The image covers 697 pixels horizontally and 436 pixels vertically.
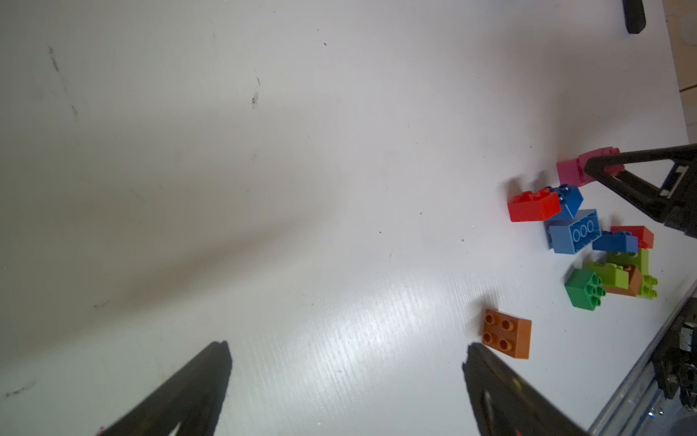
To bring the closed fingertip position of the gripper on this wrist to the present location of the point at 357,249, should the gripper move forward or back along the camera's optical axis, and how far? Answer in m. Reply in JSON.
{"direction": "forward", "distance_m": 0.093}

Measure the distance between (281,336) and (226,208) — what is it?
0.087 meters

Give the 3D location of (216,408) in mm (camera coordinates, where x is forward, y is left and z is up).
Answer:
(86, 47, -64)

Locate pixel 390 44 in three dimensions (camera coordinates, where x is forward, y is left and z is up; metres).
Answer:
(0.209, -0.037, 0.139)

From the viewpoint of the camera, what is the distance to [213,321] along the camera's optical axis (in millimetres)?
149

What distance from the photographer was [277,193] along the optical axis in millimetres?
167

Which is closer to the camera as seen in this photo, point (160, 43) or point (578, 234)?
point (160, 43)

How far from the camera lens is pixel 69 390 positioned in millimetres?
123

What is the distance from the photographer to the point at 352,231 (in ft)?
0.613

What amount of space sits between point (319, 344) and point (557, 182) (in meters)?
0.329

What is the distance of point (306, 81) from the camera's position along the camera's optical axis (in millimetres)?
178

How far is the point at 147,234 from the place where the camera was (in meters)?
0.138

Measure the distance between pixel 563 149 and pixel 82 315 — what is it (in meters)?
0.464

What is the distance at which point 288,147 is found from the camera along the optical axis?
0.171 metres

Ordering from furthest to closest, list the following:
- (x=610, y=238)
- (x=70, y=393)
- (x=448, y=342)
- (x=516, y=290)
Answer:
(x=610, y=238)
(x=516, y=290)
(x=448, y=342)
(x=70, y=393)

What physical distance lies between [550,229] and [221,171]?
0.337m

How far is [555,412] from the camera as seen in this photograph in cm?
6.2

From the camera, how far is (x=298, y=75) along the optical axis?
177 millimetres

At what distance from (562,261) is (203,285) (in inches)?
14.91

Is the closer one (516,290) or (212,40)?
(212,40)

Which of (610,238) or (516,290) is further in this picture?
(610,238)

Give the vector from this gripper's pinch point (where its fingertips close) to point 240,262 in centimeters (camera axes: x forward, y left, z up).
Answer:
(6.1, 6.8, 2.3)

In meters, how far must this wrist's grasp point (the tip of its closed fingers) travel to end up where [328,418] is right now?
0.116

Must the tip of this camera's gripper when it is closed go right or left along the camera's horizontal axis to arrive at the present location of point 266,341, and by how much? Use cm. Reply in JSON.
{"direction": "left", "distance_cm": 5.4}

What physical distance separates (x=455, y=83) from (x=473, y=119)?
0.038 m

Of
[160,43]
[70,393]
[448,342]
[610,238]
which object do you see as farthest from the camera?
[610,238]

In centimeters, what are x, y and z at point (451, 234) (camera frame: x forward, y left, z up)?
(22.6, -9.7, -1.5)
